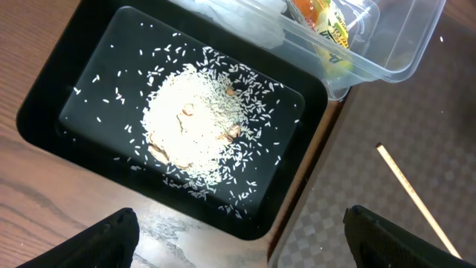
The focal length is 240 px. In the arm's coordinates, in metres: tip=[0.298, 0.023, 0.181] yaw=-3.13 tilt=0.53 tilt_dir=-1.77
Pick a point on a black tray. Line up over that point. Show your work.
Black tray: at (67, 97)
Going straight down, the gripper lands at: (218, 172)
Error right in the picture ≈ -0.169 m
Error up in the picture ≈ 0.082 m
Picture right, in the arm's axes = (cos(yaw), sin(yaw)) = (cos(-3.13), sin(-3.13)) = (-1.000, -0.012)
Picture up, in the arm's axes = (-sin(yaw), cos(yaw)) = (0.012, -1.000)
Move = error right × picture right + error up × picture up = -0.169 × (-1.000, -0.012) + 0.082 × (0.012, -1.000) = (0.170, -0.080) m
Goal = tip + move = (0.298, 0.023) + (0.170, -0.080) = (0.468, -0.057) m
Distance to move = √(0.170² + (-0.080)²) = 0.188 m
Already lined up (within 0.02 m)? 0.188 ≥ 0.02, so no
